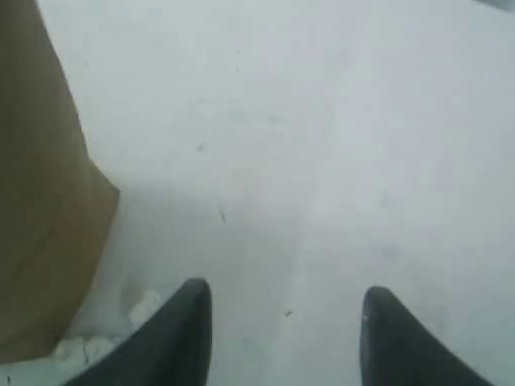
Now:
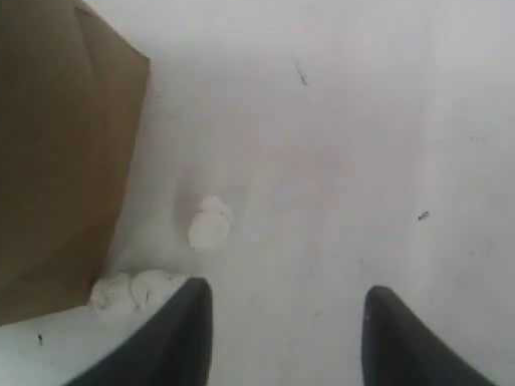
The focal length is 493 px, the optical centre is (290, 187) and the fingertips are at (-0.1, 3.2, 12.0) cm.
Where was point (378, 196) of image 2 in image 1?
[261, 297]
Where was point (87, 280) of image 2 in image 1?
[56, 338]
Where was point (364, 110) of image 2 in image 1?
[260, 241]
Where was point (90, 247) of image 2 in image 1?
[65, 315]
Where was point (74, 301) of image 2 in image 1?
[44, 352]
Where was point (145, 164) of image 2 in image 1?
[107, 263]
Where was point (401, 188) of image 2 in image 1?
[276, 293]
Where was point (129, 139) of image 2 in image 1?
[100, 245]
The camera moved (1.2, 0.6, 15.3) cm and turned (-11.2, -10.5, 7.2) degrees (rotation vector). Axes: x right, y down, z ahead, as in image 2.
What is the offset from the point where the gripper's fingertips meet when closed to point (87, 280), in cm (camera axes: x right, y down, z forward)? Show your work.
Same point in image 1: (56, 338)
Lens distortion: small
Without the rotation = (56, 338) rotated by (11.2, 10.5, -7.2) degrees = (179, 251)
Shift in x = 179 - 87 = 92 px
Pixels from centre = 179 - 290 = -111 px
Depth = (focal length * move right - pixels from centre * move ahead) / shift = (493 * 1.2 - (-111) * 15.3) / 92 = (591.6 - (-1698.3)) / 92 = 2289.9 / 92 = 24.9 cm
Right of the camera: about -10.1 cm
Down from the camera: about 4.7 cm
Offset = (right, down, depth) - fingertips = (-10.1, 4.7, 24.9) - (-0.1, 3.2, 12.0) = (-10.0, 1.5, 12.9) cm
Would closing now pinch that exact spot? no
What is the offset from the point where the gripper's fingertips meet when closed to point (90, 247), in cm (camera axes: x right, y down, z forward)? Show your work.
Same point in image 1: (65, 315)
Lens distortion: small
Without the rotation = (65, 315) rotated by (11.2, 10.5, -7.2) degrees = (182, 231)
Shift in x = 182 - 90 = 92 px
Pixels from centre = 182 - 290 = -108 px
Depth = (focal length * move right - pixels from centre * move ahead) / shift = (493 * 1.2 - (-108) * 15.3) / 92 = (591.6 - (-1652.4)) / 92 = 2244 / 92 = 24.4 cm
Right of the camera: about -9.7 cm
Down from the camera: about 2.9 cm
Offset = (right, down, depth) - fingertips = (-9.7, 2.9, 24.4) - (-0.1, 3.2, 12.0) = (-9.6, -0.3, 12.4) cm
Would closing now pinch that exact spot? no
